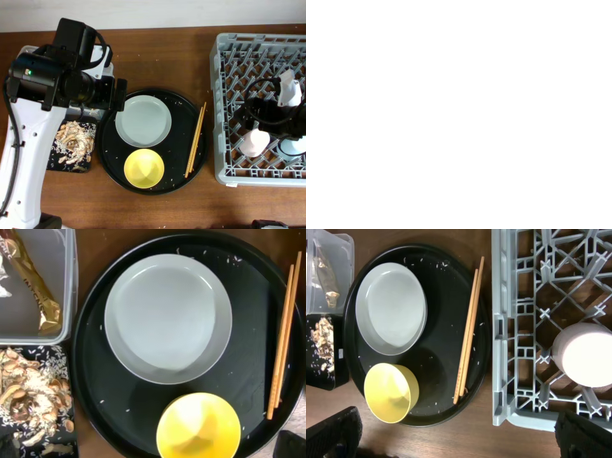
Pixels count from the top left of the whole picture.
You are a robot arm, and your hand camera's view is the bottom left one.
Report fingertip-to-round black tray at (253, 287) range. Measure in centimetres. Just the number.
38.4
